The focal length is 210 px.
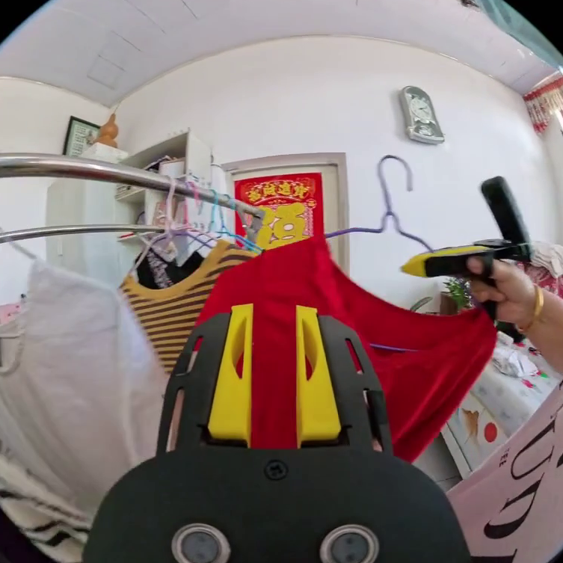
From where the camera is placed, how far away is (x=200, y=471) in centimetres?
3.8

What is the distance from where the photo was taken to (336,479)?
37 millimetres

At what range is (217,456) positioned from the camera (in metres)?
0.042

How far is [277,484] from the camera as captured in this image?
0.120ft
